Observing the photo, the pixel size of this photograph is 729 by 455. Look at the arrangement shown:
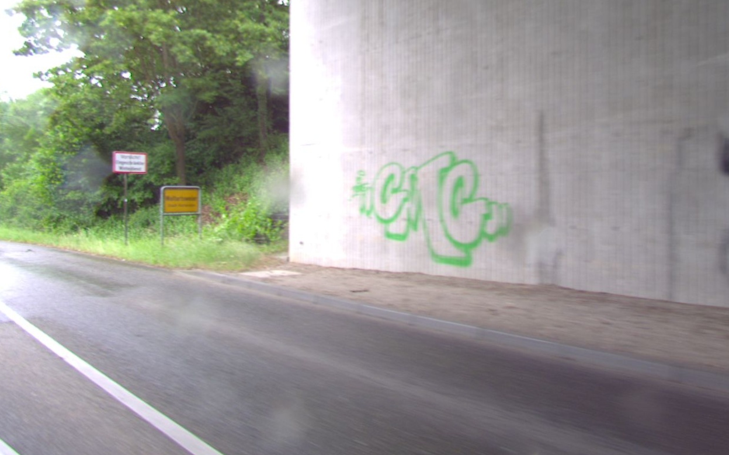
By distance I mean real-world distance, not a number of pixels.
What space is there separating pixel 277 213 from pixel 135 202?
9.75 meters

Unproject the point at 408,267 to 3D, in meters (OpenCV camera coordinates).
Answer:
(0.80, 0.69, 10.38)

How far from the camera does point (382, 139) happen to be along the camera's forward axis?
1084cm

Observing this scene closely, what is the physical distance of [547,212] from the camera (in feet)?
26.6

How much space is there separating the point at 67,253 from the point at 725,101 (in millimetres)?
19163

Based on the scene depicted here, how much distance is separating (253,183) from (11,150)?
62.3 ft

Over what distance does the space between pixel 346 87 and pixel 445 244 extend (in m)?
4.02

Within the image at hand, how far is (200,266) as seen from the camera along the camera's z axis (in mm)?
12555

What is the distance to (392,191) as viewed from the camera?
35.0 ft

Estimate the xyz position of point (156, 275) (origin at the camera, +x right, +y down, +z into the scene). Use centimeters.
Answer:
(-411, 91, 1224)

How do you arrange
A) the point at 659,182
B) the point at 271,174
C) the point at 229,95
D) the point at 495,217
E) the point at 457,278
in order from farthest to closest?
the point at 229,95 → the point at 271,174 → the point at 457,278 → the point at 495,217 → the point at 659,182

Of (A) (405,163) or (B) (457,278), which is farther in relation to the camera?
(A) (405,163)

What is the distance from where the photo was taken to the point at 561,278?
314 inches

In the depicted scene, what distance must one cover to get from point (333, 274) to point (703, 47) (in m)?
7.19

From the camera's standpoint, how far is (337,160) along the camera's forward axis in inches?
469

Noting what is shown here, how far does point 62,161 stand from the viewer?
2362 cm

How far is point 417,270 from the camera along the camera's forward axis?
10227 millimetres

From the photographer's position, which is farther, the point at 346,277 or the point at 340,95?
the point at 340,95

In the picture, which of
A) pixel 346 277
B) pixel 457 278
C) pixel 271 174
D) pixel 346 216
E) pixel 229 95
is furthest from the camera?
pixel 229 95

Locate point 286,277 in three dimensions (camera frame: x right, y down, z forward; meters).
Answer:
(-1.38, 0.87, 10.80)

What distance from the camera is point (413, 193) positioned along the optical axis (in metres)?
10.3

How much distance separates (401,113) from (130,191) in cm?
1729

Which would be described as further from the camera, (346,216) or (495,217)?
(346,216)
